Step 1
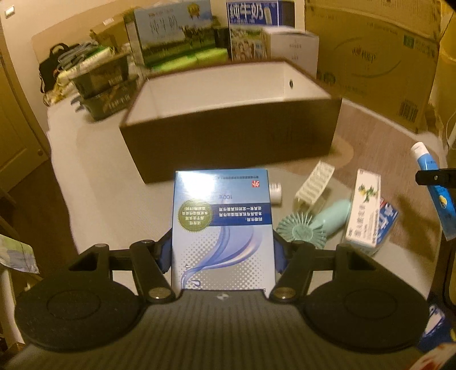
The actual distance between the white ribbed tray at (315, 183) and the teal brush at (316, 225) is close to 60 mm.
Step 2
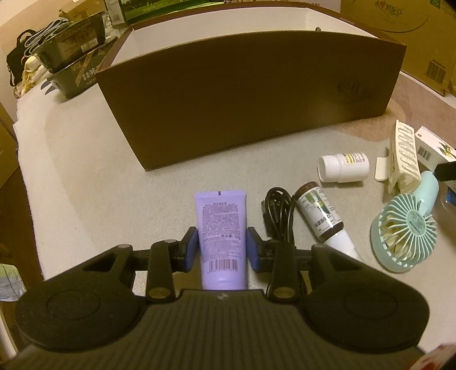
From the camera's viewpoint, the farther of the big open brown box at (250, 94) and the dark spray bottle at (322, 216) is the big open brown box.
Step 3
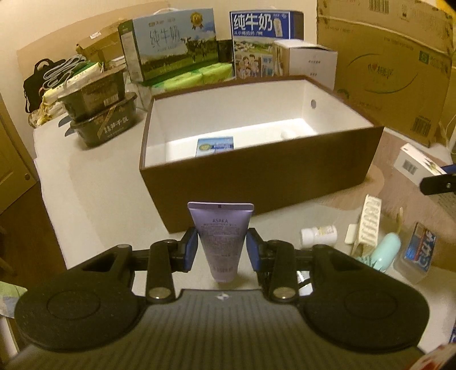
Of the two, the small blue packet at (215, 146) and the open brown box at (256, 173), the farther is the small blue packet.
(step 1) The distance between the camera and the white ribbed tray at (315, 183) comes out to 269 mm.
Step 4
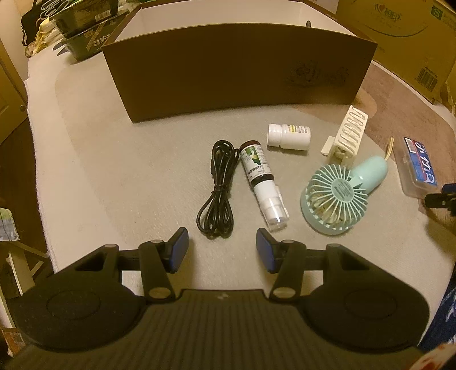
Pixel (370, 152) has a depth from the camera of 237 mm.
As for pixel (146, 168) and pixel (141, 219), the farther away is pixel (146, 168).
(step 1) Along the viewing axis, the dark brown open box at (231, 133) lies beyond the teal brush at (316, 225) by 68 mm.
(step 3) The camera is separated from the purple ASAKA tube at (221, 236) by 147 mm.
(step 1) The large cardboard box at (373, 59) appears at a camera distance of 385 mm.
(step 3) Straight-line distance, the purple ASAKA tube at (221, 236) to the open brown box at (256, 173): 116 mm.
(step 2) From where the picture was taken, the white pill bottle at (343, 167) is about 168 mm away.
